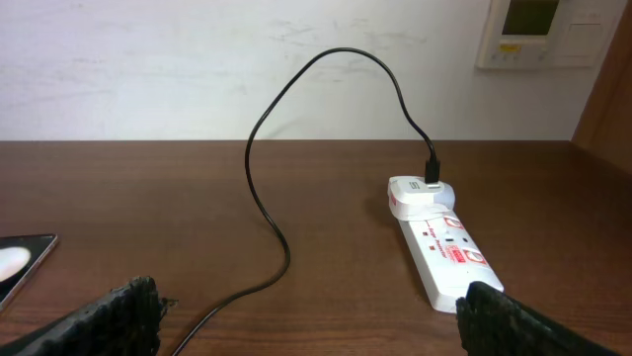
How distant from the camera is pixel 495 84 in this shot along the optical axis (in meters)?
0.577

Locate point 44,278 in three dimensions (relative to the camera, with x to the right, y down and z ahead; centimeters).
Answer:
(-26.5, 10.0, 31.3)

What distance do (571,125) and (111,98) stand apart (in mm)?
868

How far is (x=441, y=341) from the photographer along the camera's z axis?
10.25 inches

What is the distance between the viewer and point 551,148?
1.987 ft

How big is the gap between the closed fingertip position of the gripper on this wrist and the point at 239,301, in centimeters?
22.4

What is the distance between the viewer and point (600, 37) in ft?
1.784

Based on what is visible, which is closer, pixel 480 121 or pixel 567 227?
pixel 567 227

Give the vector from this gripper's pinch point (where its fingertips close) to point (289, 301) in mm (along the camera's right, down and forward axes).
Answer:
(-21, 79, 199)

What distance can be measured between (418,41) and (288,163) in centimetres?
30.0

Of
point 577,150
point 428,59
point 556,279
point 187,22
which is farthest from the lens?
point 577,150

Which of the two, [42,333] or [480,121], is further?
[480,121]

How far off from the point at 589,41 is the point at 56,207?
2.841ft

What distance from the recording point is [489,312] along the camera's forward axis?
0.081 meters

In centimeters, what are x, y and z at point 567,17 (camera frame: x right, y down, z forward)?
(42.1, -26.4, 52.5)

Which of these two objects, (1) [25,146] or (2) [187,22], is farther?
(1) [25,146]

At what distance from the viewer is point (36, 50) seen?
52.3cm

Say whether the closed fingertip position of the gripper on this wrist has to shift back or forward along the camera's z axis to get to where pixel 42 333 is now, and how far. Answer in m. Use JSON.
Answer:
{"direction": "back", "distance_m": 0.034}

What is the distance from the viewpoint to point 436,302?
0.928ft

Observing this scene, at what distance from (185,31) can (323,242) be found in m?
0.410

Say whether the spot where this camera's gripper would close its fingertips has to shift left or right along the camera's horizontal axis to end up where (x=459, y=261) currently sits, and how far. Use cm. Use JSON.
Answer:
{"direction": "right", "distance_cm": 13.8}

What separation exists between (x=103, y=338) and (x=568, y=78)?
75.2 centimetres

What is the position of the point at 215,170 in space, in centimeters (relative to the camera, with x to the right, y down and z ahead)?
(-15.5, -1.0, 51.0)

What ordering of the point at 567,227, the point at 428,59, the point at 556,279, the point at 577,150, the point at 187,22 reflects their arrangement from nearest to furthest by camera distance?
the point at 556,279
the point at 567,227
the point at 187,22
the point at 428,59
the point at 577,150

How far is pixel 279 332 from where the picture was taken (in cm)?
26.6

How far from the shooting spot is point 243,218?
1.324 feet

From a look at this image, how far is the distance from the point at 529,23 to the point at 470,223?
1.237ft
